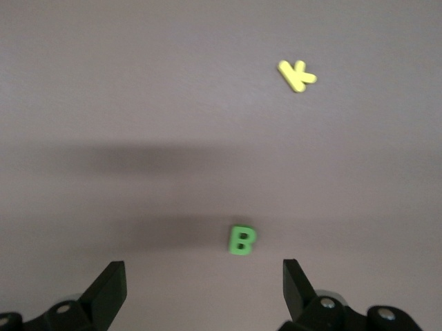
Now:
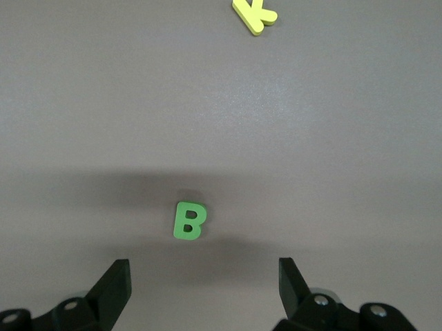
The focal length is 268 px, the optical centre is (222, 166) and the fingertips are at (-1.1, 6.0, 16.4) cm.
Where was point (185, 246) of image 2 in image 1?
[237, 260]
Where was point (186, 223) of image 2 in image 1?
[239, 242]
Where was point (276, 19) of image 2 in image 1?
[315, 81]
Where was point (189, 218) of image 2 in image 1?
[242, 238]
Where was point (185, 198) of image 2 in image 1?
[237, 222]
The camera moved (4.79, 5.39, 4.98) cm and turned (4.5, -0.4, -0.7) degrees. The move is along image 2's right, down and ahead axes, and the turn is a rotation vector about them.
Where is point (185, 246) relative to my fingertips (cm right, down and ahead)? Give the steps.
Same point in image 1: (237, 260)
Lens distortion: small
Without the rotation = (237, 260) rotated by (-4.5, 0.4, 0.7) degrees = (238, 285)
Shift in x = 238 - 185 = 53 px
Pixels from centre = 238 - 222 = 16 px
Depth = (focal length * move right - pixels from centre * move ahead) / shift = (268 * 4.79 - 16 * 4.98) / 53 = (1283.72 - 79.68) / 53 = 1204.04 / 53 = 22.7 cm
Right of the camera = (x - centre x) * depth / focal length = (185 - 222) * 22.7 / 268 = -3.1 cm
Down from the camera = (y - centre y) * depth / focal length = (246 - 166) * 22.7 / 268 = 6.8 cm
Offset = (right, down, depth) - fingertips = (-3.1, 6.8, 22.7) - (-1.1, 6.0, 16.4) = (-2.0, 0.8, 6.3) cm
Would closing now pinch that exact spot? no
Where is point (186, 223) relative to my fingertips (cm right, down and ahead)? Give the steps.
Same point in image 1: (239, 242)
Lens distortion: small
Without the rotation = (239, 242) rotated by (-4.5, 0.4, 0.7) degrees = (240, 266)
Shift in x = 240 - 186 = 54 px
Pixels from centre = 240 - 222 = 18 px
Depth = (focal length * move right - pixels from centre * move ahead) / shift = (268 * 4.79 - 18 * 4.98) / 54 = (1283.72 - 89.64) / 54 = 1194.08 / 54 = 22.1 cm
Right of the camera = (x - centre x) * depth / focal length = (186 - 222) * 22.1 / 268 = -3.0 cm
Down from the camera = (y - centre y) * depth / focal length = (223 - 166) * 22.1 / 268 = 4.7 cm
Offset = (right, down, depth) - fingertips = (-3.0, 4.7, 22.1) - (-1.1, 6.0, 16.4) = (-1.9, -1.3, 5.7) cm
Would closing now pinch that exact spot? no
